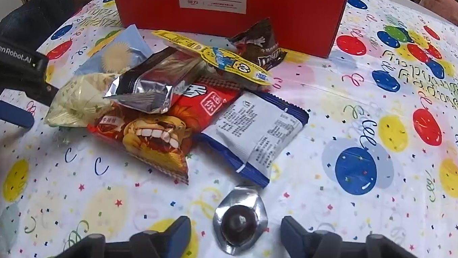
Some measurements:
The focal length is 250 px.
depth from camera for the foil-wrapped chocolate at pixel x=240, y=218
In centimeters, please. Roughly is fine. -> 16 centimetres or so.
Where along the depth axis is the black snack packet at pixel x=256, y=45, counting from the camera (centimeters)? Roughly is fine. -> It's roughly 22 centimetres from the lens.
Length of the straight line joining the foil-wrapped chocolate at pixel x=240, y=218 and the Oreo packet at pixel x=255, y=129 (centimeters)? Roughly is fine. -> About 7 centimetres.
